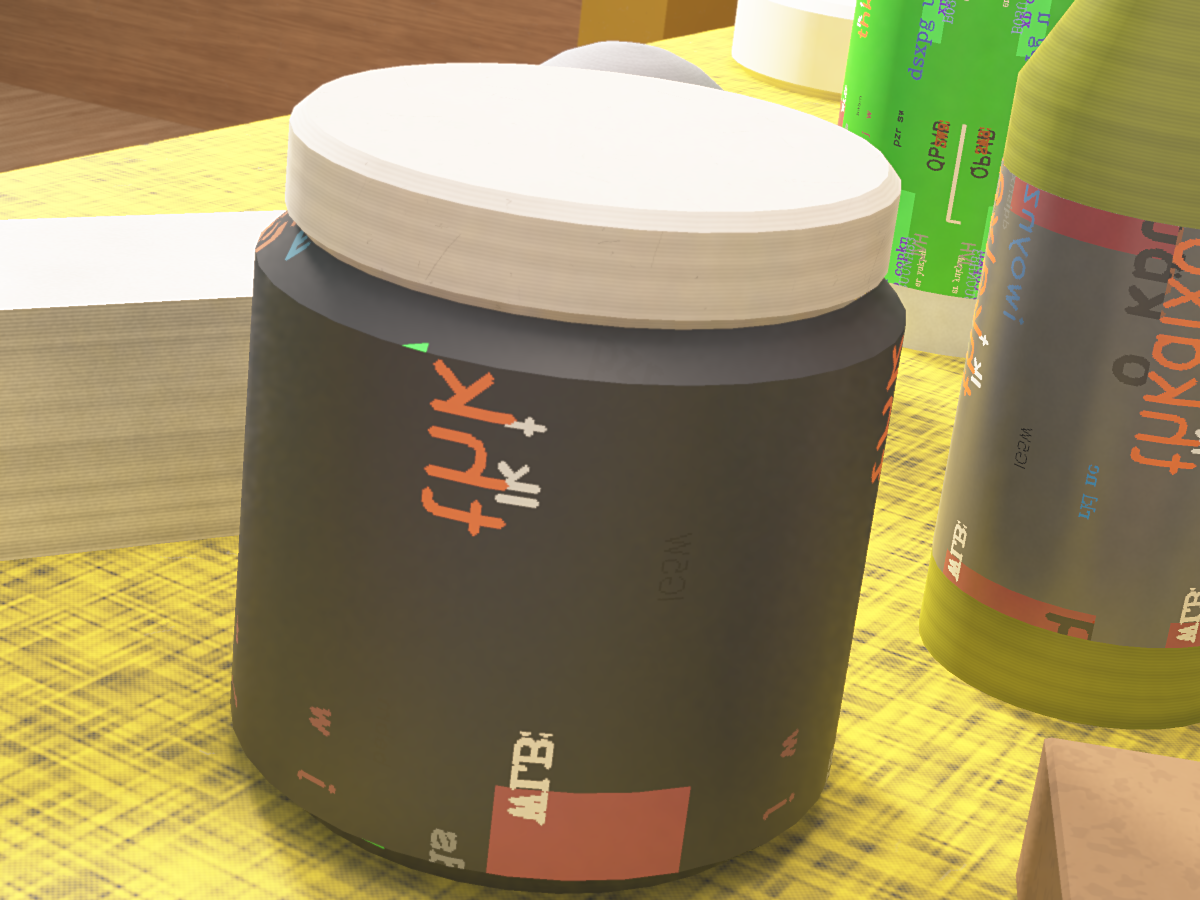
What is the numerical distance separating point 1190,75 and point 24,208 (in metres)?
0.335

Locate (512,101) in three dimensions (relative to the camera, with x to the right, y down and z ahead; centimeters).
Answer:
(-1.2, -4.9, 30.3)

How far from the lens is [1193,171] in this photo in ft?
1.056

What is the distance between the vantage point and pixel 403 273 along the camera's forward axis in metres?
0.265

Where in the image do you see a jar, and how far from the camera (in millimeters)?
(560,468), 263 millimeters

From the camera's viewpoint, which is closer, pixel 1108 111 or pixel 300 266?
pixel 300 266

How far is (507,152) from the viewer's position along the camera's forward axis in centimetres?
27.6

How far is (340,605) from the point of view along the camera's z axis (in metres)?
0.280

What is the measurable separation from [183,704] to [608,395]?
10.4cm

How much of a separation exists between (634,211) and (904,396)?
0.823ft

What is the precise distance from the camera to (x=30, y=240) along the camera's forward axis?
387mm

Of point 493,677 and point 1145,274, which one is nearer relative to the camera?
point 493,677

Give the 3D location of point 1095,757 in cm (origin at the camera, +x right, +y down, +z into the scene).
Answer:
(6.7, 4.2, 29.5)

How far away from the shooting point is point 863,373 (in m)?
0.278

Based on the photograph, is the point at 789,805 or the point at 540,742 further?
the point at 789,805

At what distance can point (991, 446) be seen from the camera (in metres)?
0.353

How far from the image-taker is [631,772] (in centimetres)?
28.0

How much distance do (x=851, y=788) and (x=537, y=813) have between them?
6.6 cm
